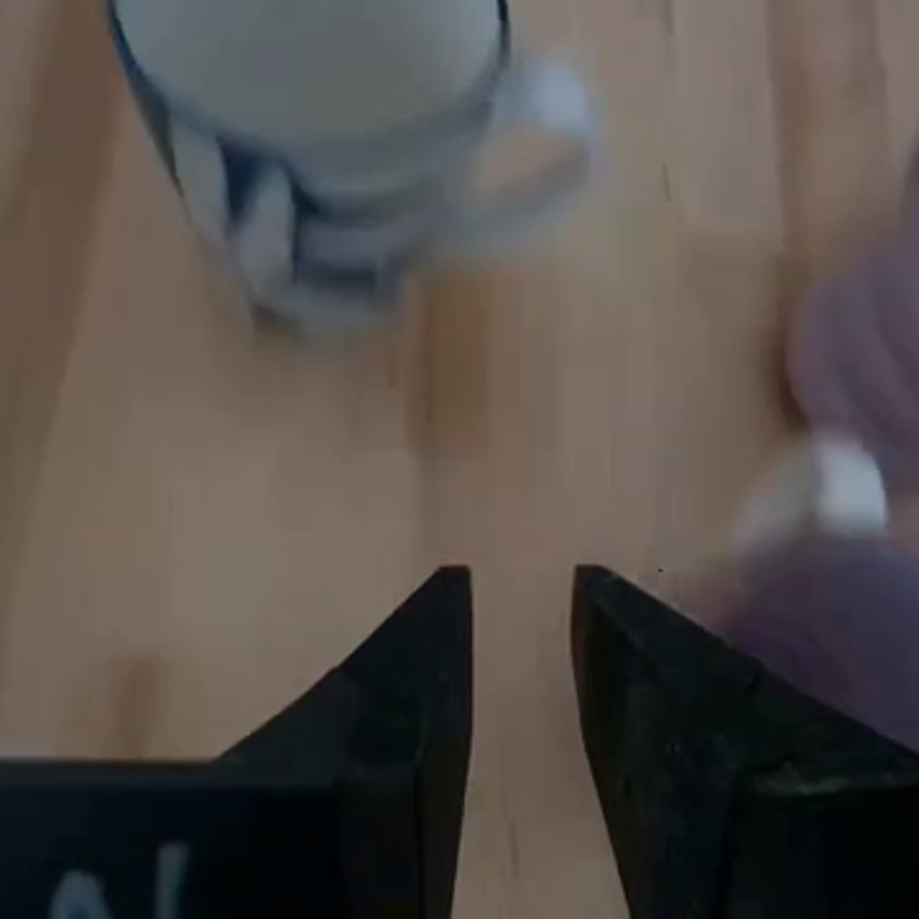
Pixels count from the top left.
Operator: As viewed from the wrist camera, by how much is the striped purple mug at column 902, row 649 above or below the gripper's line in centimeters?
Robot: 2.6 cm down.
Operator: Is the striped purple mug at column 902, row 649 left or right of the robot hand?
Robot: Right.
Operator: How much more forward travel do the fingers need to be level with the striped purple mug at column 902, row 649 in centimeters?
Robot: About 3.2 cm.
